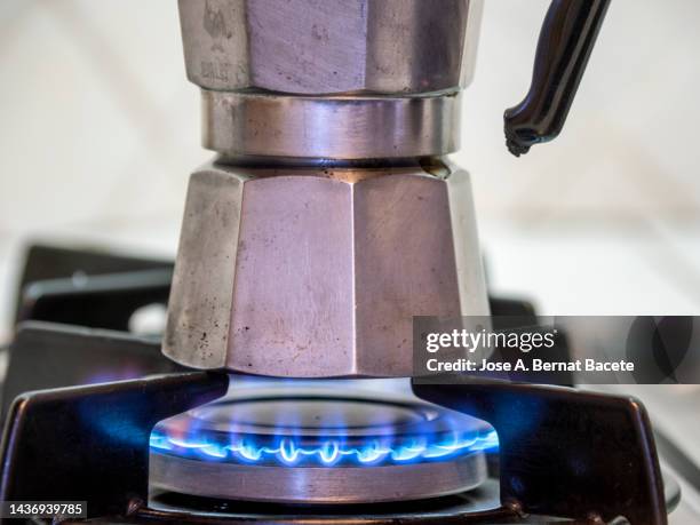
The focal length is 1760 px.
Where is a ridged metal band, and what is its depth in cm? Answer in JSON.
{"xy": [331, 126], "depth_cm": 48.5}
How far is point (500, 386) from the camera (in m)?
0.486
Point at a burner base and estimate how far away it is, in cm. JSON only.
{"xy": [317, 479], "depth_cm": 47.4}
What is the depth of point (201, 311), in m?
0.501
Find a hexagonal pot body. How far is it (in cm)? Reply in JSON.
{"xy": [319, 268], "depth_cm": 48.6}
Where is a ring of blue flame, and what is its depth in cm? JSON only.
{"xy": [325, 447], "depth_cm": 48.2}
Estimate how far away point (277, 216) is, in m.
0.489
